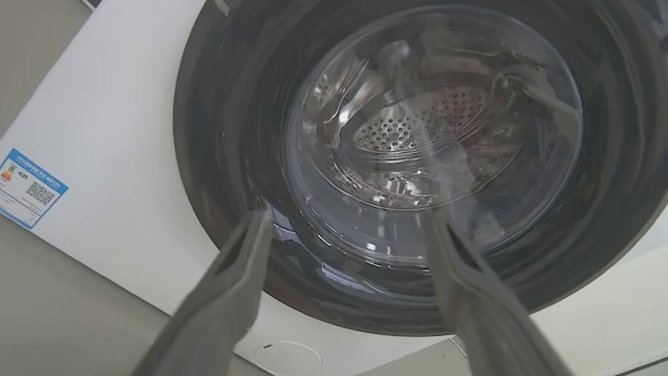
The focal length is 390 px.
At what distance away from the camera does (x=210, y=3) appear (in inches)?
10.94

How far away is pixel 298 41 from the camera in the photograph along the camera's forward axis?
0.311 metres

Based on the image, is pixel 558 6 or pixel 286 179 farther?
pixel 286 179

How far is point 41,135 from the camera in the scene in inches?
15.66

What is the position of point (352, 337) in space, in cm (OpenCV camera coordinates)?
(2.6, 22.3, 59.0)

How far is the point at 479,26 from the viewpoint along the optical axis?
1.039 ft

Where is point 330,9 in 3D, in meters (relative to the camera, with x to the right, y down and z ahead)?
(-0.004, -0.140, 0.295)

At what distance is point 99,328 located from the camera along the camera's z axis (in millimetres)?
512

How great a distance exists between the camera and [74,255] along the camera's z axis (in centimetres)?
51.1

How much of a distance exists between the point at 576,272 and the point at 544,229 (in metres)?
0.060

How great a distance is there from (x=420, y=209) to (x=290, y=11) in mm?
287

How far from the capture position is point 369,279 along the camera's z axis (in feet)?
1.563

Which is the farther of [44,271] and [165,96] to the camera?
[44,271]

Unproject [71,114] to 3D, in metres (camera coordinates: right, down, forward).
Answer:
(-0.258, -0.072, 0.379)

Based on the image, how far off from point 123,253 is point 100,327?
4.14 inches

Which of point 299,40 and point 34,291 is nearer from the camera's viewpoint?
point 299,40

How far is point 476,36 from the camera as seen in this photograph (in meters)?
0.327

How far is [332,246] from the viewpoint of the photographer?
45.9 centimetres

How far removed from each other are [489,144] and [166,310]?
1.622 feet

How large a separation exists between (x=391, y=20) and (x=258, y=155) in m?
0.179

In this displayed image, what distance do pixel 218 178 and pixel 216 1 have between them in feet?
0.556
